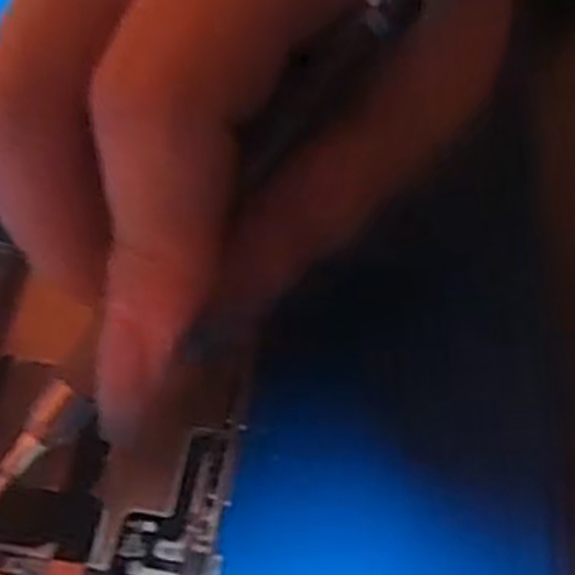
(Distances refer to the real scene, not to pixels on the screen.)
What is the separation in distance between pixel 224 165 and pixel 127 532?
62 millimetres

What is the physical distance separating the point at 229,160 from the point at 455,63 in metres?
0.047

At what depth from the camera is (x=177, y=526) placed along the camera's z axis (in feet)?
0.473

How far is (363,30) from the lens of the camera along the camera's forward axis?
130 millimetres

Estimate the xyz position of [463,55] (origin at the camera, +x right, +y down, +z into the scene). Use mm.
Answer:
(27, -36, 143)

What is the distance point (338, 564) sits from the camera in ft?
0.480

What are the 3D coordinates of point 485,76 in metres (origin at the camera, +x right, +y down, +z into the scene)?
(0.032, -0.034, 0.148)

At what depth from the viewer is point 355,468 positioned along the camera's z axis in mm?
151

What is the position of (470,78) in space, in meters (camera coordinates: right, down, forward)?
(0.029, -0.033, 0.146)

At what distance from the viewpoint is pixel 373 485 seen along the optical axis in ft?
0.493

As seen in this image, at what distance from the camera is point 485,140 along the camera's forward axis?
15.3 centimetres

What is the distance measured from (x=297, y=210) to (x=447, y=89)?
3.3 cm

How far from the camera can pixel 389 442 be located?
0.497 feet

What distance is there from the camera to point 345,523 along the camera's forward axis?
5.85 inches

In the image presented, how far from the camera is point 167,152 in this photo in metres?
0.112
